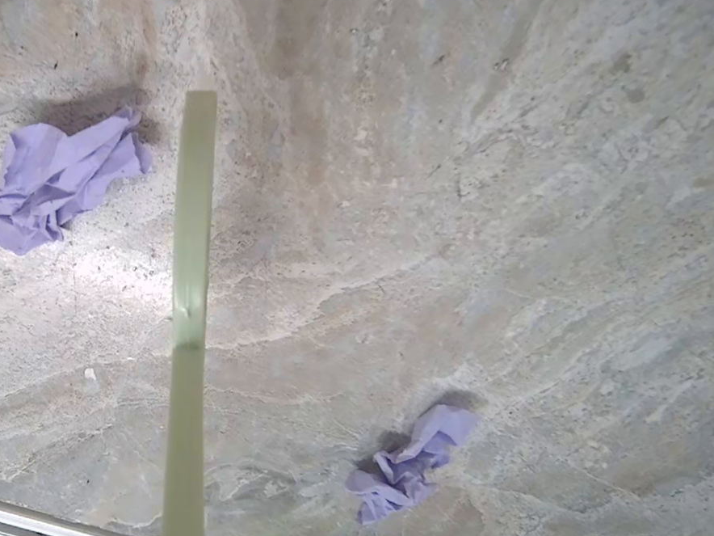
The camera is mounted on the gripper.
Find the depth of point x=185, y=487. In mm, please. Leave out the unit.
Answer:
88
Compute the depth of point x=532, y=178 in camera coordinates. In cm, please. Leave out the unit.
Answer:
25.9
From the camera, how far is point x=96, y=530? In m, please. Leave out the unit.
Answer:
0.285
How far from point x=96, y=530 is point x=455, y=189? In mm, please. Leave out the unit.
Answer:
257
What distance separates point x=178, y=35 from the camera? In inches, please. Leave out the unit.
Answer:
8.1
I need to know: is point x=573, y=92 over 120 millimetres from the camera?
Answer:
Yes
